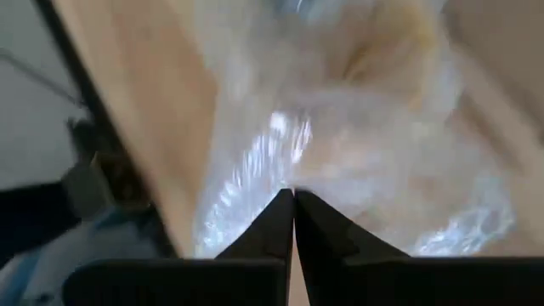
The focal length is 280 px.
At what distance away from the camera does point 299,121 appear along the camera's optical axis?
224mm

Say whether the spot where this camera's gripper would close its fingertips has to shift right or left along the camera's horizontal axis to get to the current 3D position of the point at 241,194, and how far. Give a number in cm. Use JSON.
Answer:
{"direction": "left", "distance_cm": 3.4}

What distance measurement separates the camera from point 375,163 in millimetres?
216

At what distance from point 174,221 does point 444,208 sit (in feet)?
0.696

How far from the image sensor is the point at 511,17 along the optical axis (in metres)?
0.224

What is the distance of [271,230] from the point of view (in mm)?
68

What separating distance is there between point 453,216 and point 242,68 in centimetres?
20.5

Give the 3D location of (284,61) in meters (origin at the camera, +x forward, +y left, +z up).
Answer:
(0.237, -0.012, 0.079)

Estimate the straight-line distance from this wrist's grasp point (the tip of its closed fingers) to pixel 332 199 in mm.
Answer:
112

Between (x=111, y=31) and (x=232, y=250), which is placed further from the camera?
(x=111, y=31)

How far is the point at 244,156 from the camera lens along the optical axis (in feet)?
0.743

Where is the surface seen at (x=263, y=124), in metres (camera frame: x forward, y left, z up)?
(0.227, 0.006, 0.024)

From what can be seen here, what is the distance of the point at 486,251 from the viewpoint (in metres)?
0.199

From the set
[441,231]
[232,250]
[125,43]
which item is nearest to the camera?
[232,250]

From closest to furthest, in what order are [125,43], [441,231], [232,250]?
1. [232,250]
2. [441,231]
3. [125,43]

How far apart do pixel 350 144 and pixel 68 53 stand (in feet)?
0.917

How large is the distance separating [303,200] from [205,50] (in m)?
0.206

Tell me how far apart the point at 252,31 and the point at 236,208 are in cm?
15.6

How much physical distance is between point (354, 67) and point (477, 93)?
0.098m

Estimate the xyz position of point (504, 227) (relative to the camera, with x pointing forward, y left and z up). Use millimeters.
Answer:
(200, -171, -53)

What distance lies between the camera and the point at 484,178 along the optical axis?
207 mm

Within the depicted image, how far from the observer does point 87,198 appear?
184mm

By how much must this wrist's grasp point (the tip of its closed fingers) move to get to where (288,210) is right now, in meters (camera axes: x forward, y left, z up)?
(-0.028, 0.005, 0.002)

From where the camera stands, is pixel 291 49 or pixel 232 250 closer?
pixel 232 250

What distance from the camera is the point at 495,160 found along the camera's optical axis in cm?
20.8

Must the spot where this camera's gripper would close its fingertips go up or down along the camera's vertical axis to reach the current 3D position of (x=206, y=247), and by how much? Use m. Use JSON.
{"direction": "down", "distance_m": 0.056}
